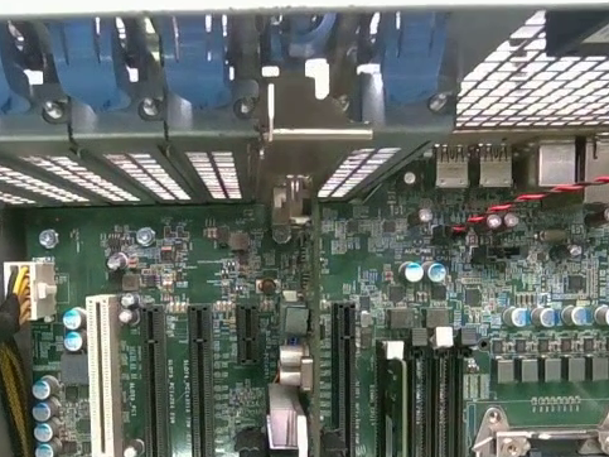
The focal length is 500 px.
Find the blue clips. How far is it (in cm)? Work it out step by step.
Position in the image: (114, 58)
Opposite edges: (57, 71), (121, 56)
Span in pixels = √((121 - 57)² + (71 - 56)²) = 66 px
Physical span ≈ 1.2 cm
Distance = focal length × physical span / span in pixels = 500 × 1.2 / 66 = 9.1 cm
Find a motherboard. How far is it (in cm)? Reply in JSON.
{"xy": [467, 298], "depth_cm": 21.4}
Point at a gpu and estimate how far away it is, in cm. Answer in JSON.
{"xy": [288, 448], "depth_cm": 13.2}
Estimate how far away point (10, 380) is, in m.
0.200
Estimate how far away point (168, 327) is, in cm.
21.4
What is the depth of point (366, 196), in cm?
20.8
